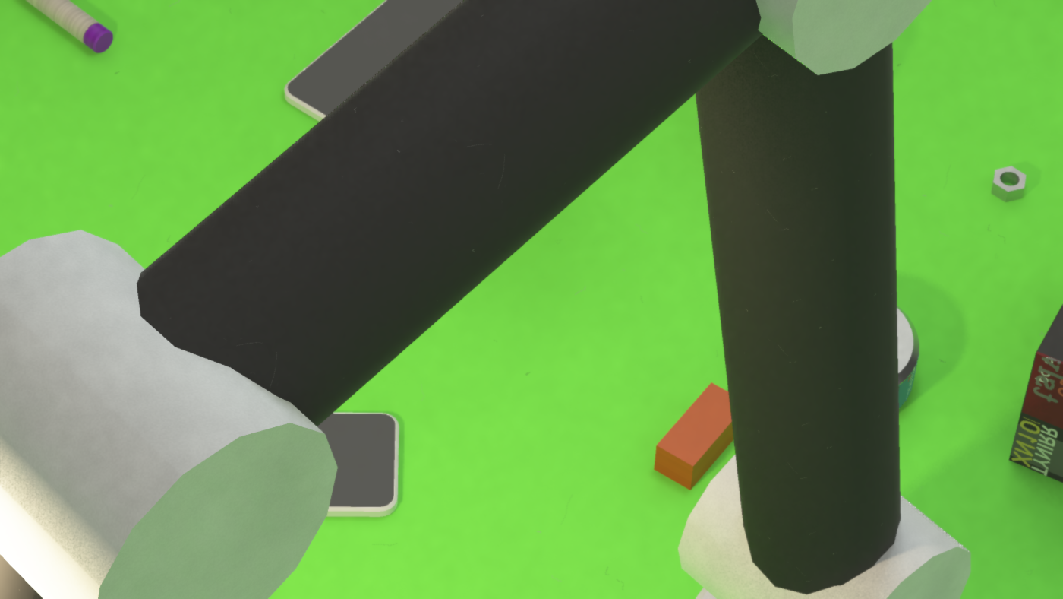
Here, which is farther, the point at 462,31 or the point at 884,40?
the point at 884,40

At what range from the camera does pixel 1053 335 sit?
1.64 meters

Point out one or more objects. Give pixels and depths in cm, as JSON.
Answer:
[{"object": "nut", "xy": [1008, 178], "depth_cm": 184.3}]

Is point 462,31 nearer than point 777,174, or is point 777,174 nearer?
point 462,31

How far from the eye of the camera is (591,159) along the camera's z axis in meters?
1.02

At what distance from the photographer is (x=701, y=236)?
1.81 m

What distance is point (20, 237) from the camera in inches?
70.55

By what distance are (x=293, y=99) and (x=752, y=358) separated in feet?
2.10

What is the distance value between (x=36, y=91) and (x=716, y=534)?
0.61 meters

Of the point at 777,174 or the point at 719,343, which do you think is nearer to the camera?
the point at 777,174

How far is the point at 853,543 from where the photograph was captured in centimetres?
142.6

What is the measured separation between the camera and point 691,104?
6.175ft

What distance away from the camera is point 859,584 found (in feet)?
4.77

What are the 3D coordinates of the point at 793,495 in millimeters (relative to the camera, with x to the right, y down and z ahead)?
(123, 91, 1383)

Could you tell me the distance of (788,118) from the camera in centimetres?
113.1

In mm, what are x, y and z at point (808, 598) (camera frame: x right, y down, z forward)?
(137, 148, 1465)

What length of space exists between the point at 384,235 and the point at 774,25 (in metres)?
0.16

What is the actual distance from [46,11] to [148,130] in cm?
11.9
